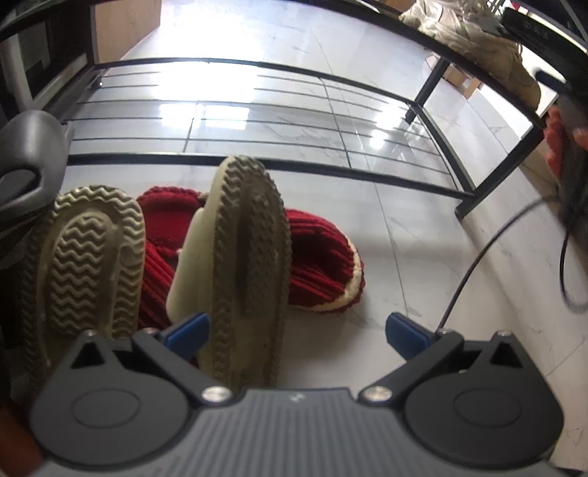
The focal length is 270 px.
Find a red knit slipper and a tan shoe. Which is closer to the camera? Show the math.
Red knit slipper: at (327, 280), depth ~ 26.8 cm
Tan shoe: at (233, 262), depth ~ 16.3 cm
Compare the depths: 16.3 < 26.8
Closer to the camera: tan shoe
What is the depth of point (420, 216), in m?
0.412
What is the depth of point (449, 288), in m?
0.358
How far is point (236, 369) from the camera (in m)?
0.168
